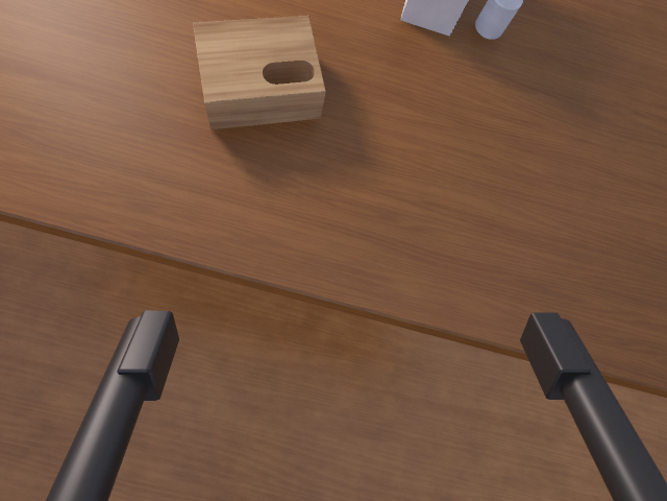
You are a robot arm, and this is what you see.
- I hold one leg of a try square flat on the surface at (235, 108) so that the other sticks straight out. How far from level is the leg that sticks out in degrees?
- 0 degrees.
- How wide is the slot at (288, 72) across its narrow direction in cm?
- 1.9cm.
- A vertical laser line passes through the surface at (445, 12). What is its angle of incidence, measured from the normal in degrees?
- 90 degrees.
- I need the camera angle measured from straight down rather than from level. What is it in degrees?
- 18 degrees.
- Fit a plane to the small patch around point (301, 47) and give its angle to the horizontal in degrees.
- 0 degrees.
